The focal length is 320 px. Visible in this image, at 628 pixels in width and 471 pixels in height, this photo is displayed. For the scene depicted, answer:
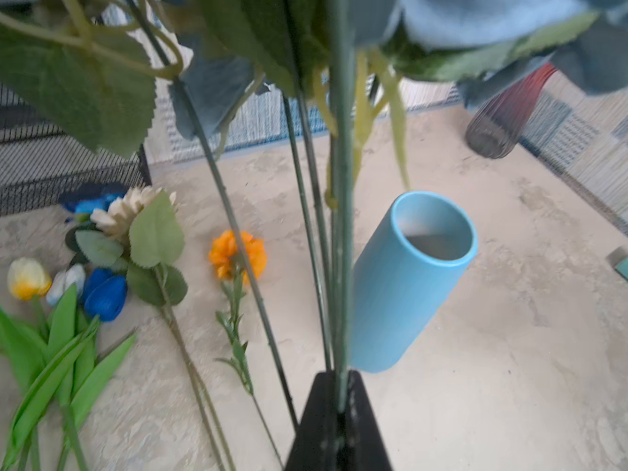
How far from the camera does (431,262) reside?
0.732ft

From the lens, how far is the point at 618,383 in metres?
0.412

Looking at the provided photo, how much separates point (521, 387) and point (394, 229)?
0.320 meters

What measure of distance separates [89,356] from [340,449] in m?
0.378

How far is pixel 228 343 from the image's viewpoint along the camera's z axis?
0.395 m

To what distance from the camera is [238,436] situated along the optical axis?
346mm

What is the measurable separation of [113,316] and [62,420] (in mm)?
95

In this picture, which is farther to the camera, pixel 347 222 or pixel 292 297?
pixel 292 297

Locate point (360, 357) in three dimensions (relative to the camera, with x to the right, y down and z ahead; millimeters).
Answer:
(52, 124, 358)

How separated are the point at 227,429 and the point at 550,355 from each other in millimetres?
423

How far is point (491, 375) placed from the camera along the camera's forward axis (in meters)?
0.403

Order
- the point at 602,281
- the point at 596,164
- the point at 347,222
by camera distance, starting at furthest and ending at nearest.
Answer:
1. the point at 596,164
2. the point at 602,281
3. the point at 347,222

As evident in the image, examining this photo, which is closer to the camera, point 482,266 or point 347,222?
point 347,222

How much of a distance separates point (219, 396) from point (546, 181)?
70.9 cm

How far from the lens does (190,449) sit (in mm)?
338

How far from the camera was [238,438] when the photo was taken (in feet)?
1.134

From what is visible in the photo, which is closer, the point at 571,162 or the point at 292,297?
the point at 292,297

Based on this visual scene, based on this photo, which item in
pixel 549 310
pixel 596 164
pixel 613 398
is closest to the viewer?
pixel 613 398

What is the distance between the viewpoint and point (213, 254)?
1.381 feet

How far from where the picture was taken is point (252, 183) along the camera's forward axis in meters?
0.535

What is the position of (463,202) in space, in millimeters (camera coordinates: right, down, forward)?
(283, -60, 572)

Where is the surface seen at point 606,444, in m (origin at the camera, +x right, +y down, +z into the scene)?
(0.351, 0.233, 0.371)

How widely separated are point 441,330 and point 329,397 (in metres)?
0.396
